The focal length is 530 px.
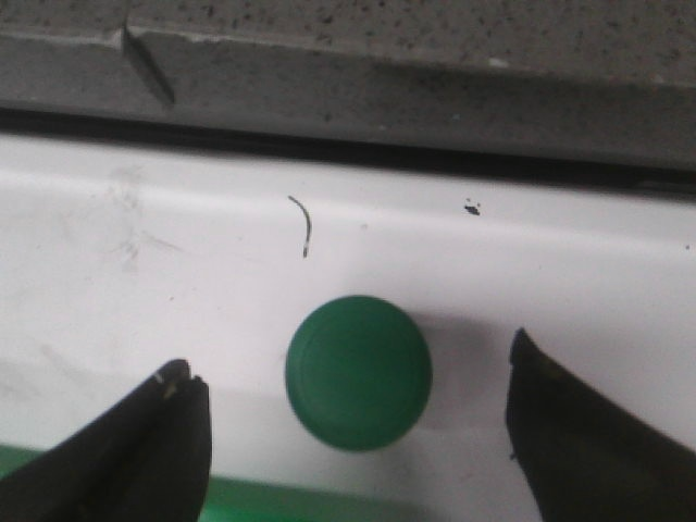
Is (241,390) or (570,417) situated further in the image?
(241,390)

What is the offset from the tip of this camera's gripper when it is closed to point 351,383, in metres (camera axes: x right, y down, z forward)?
(-0.001, 0.003, 0.022)

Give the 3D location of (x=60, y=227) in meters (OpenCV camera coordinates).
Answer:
(-0.121, -0.009, 0.229)

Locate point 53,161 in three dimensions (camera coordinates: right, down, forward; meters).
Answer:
(-0.128, -0.038, 0.237)

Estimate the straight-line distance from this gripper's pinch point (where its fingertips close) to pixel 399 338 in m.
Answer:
0.03

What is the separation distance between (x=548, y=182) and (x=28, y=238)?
22.2cm

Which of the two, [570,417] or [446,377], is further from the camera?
[446,377]

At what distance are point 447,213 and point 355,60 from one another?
0.333ft

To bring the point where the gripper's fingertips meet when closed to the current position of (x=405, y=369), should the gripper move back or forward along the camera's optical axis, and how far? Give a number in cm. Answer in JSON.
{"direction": "forward", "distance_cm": 2.2}

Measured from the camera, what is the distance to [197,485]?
10.9 cm

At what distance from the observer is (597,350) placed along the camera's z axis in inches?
8.33

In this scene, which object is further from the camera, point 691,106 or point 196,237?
point 196,237

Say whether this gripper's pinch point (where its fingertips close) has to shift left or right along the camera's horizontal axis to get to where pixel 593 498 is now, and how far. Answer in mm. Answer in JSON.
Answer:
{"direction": "right", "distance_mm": 34}

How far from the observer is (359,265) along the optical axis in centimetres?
22.2

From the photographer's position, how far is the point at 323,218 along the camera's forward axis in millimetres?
228

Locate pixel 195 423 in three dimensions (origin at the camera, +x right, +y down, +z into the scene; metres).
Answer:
(-0.030, 0.035, 0.108)

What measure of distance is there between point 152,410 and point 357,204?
15.1 cm

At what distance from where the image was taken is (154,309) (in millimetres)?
219

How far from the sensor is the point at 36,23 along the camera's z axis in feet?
0.47

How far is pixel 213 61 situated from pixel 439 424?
0.493 feet

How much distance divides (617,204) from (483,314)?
0.244 ft

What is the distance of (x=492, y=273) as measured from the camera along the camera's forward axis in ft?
0.72

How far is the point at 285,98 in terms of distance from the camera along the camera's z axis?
6.49 inches

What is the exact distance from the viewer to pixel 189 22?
0.14 metres

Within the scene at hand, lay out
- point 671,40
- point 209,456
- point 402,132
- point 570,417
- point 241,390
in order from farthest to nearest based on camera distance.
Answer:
point 241,390
point 402,132
point 671,40
point 209,456
point 570,417

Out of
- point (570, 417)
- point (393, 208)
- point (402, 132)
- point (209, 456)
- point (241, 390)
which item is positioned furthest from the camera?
point (393, 208)

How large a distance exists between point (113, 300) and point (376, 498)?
0.424 feet
